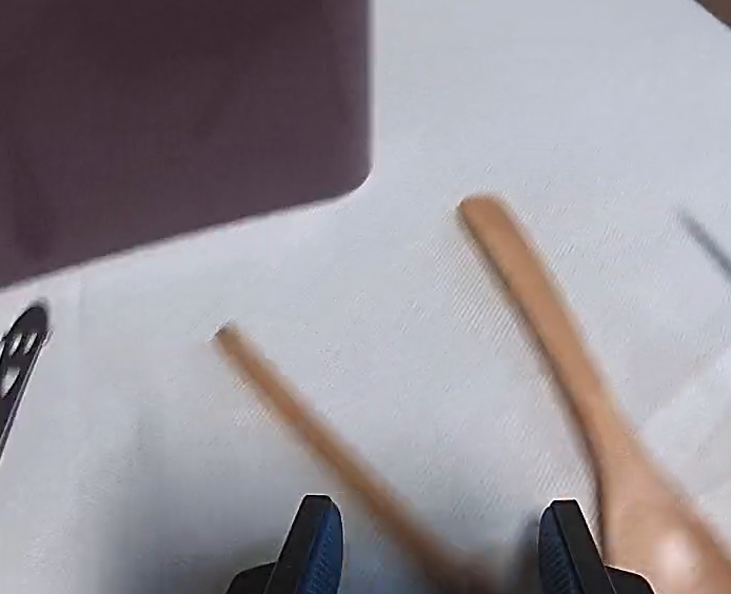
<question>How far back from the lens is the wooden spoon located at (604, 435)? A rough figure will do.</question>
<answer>~130 mm.</answer>
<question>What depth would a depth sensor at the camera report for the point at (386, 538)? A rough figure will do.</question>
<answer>~124 mm.</answer>
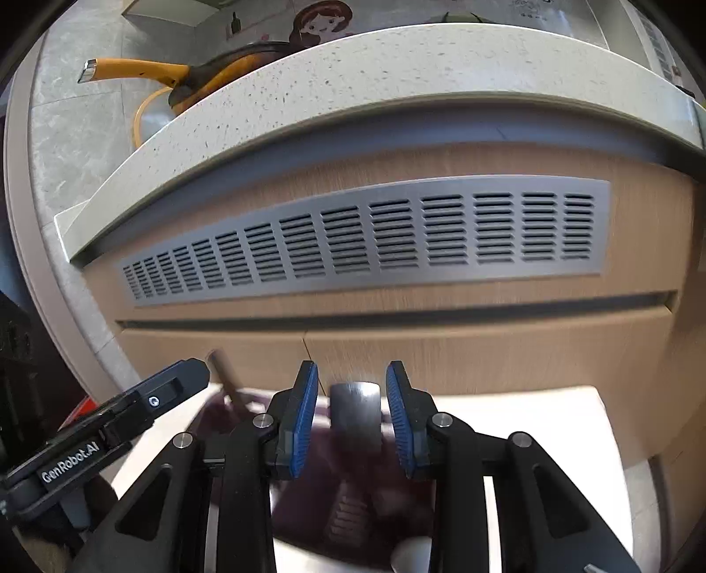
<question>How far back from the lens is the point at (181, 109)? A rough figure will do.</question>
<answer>~346 mm.</answer>
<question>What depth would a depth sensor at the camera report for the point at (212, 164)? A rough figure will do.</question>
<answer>~190 mm.</answer>
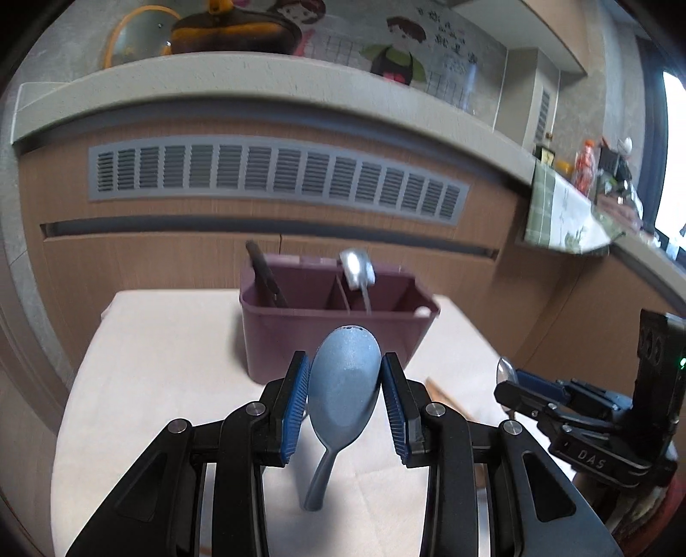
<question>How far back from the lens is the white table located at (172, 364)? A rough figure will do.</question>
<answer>~236 mm.</answer>
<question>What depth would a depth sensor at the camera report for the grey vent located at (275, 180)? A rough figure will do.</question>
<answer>~306 mm.</answer>
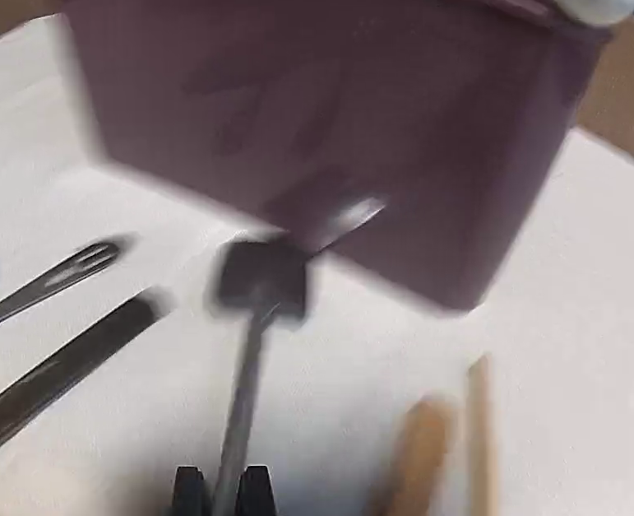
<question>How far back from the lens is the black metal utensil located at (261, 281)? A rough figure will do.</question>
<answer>~158 mm.</answer>
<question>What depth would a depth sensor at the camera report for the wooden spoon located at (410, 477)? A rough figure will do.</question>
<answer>~121 mm.</answer>
